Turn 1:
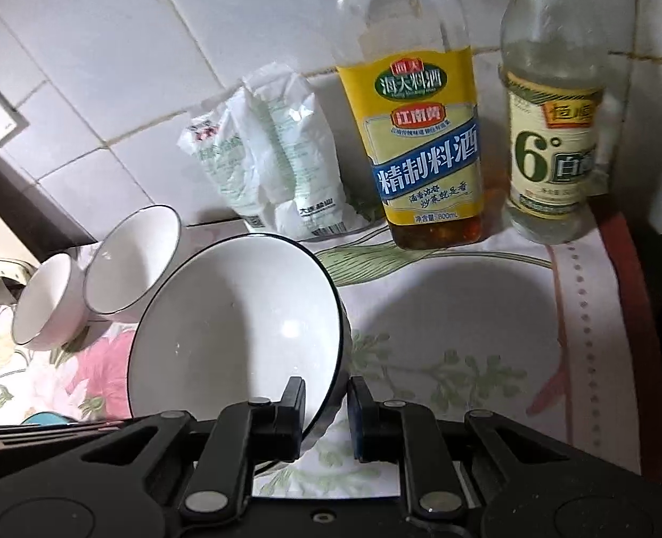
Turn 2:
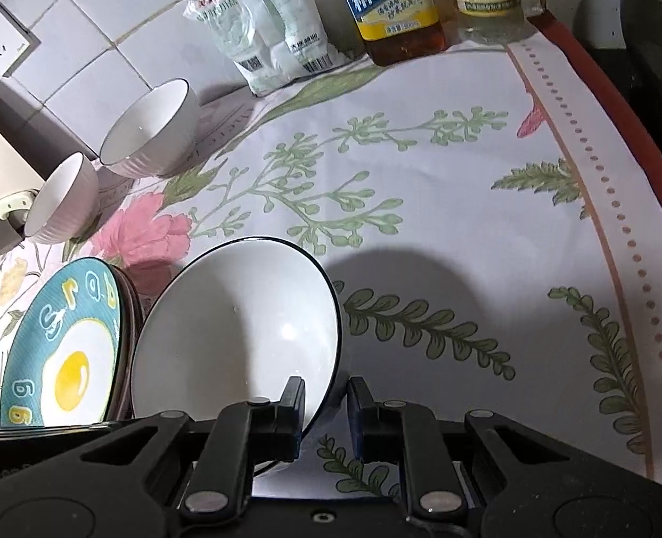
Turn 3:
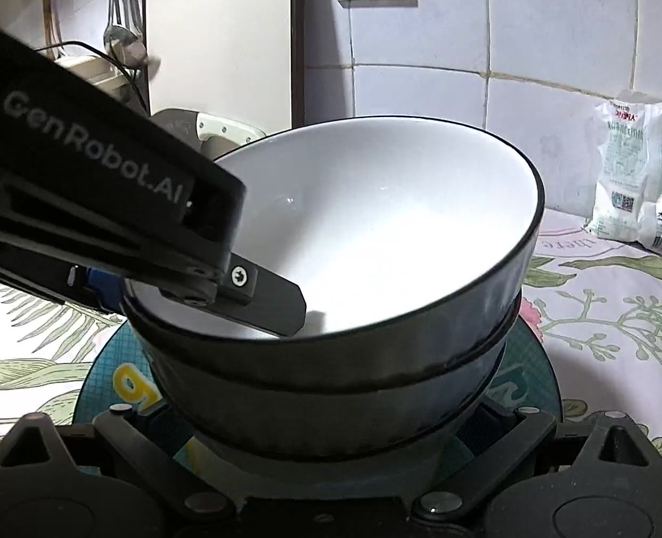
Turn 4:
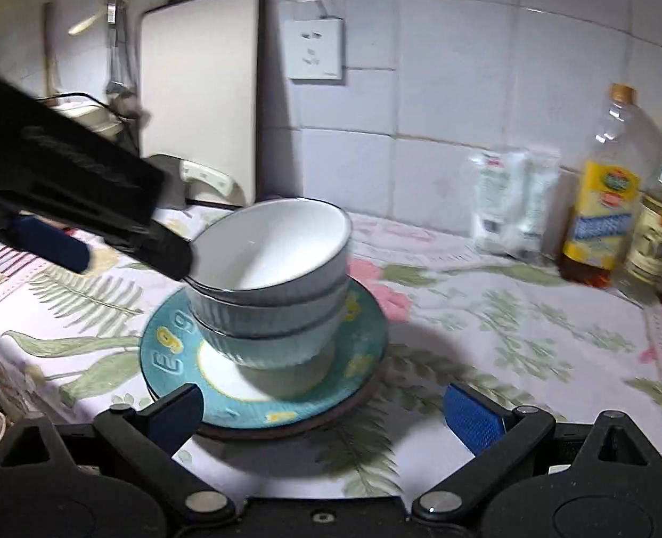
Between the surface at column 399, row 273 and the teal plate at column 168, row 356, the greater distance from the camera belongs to the surface at column 399, row 273.
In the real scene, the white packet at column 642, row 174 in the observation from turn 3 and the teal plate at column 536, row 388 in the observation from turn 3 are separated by twenty-eight centimetres, point to point.
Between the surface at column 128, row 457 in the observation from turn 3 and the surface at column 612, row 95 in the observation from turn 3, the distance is forty-four centimetres.
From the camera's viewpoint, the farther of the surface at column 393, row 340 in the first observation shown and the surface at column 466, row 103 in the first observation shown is the surface at column 393, row 340 in the first observation shown.
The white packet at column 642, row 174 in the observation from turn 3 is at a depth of twenty-seven centimetres.
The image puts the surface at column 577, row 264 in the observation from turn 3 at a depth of twenty-eight centimetres.
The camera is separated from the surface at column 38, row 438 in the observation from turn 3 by six centimetres.
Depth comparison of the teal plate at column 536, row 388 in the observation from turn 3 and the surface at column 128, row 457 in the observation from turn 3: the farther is the teal plate at column 536, row 388 in the observation from turn 3.
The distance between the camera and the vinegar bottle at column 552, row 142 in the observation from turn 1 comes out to twenty centimetres.
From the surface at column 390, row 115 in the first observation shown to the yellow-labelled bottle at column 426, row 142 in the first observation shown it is three centimetres.
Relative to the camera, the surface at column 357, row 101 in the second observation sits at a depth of thirty-two centimetres.
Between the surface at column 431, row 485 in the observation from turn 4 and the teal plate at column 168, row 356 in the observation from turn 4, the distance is twenty-three centimetres.
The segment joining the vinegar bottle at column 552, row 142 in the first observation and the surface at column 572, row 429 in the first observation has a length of seventeen centimetres.
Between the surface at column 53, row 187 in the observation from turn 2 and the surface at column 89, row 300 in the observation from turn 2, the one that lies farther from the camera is the surface at column 53, row 187 in the observation from turn 2.
